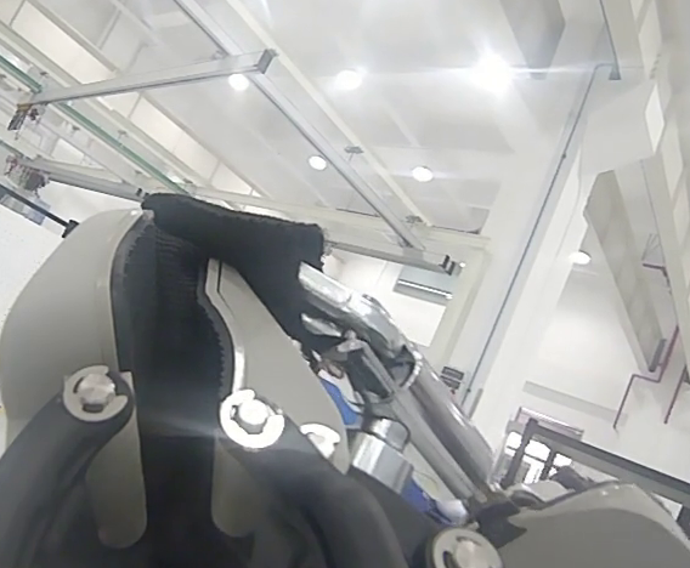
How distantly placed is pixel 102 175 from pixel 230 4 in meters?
2.820

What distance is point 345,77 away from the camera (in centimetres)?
552.8

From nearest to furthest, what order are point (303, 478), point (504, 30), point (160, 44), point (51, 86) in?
1. point (303, 478)
2. point (504, 30)
3. point (160, 44)
4. point (51, 86)

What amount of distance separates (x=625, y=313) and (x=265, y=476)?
26.496 ft

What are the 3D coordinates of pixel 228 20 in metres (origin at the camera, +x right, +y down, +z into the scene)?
(-0.924, -2.201, 4.712)

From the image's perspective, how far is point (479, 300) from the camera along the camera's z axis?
5.438m

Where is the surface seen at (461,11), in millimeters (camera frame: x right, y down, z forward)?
(865, -2059, 4682)

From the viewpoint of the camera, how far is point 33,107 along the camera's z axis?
6.110 m

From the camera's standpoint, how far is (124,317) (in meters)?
0.108

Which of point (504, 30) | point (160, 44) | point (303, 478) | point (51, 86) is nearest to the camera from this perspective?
point (303, 478)

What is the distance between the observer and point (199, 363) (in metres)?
0.121

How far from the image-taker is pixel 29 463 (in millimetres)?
75

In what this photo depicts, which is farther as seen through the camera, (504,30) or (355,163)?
(355,163)

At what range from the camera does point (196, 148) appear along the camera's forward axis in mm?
6722

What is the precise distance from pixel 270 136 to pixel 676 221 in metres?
3.889

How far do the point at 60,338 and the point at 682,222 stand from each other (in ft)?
22.984

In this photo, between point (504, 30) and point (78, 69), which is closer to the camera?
point (504, 30)

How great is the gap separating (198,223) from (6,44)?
24.110 ft

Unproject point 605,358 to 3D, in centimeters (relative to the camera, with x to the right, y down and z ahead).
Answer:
(303.8, 88.9, 793.2)

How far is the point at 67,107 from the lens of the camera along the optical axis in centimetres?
620.4

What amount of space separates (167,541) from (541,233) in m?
5.392

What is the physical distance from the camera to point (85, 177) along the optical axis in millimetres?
6228

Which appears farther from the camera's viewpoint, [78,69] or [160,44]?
[78,69]
